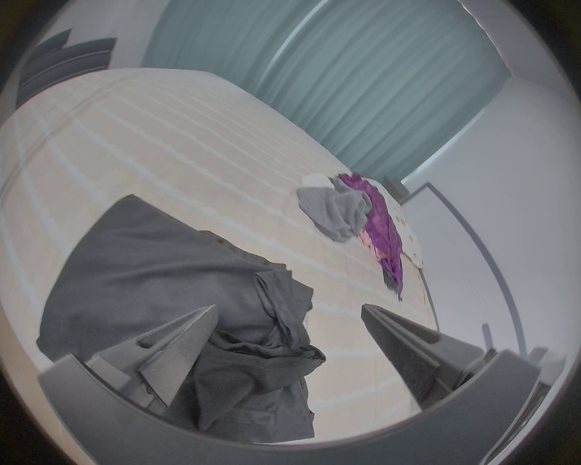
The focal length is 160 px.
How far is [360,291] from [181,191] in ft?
1.342

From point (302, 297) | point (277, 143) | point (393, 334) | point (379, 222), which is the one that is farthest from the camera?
point (277, 143)

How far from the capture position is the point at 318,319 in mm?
230

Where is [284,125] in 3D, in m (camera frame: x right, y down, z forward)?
(-0.030, -0.607, 0.789)

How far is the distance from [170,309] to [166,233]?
0.083m

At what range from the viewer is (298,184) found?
0.440 m

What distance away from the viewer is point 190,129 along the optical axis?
11.42 inches

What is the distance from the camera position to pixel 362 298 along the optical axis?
32.7 centimetres

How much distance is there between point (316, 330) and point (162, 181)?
327 millimetres

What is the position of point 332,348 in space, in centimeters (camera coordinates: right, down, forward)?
(6.8, 18.5, 21.2)

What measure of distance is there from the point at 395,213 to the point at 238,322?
0.942 m

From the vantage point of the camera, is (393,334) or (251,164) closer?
(393,334)

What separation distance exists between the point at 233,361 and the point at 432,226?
134.8 centimetres

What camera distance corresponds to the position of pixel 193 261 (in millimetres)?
147

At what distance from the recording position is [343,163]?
4.752ft

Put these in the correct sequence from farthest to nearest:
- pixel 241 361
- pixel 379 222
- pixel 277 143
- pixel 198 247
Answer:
pixel 277 143
pixel 379 222
pixel 198 247
pixel 241 361

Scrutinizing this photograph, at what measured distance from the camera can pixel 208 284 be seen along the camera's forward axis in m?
0.149

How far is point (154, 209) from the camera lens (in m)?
0.158

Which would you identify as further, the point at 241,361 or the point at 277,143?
the point at 277,143

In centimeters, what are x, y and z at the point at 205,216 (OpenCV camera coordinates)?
(-12.2, -2.3, 21.1)

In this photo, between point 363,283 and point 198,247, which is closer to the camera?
point 198,247

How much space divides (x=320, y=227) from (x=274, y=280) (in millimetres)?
208

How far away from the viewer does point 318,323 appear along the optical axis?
8.85 inches
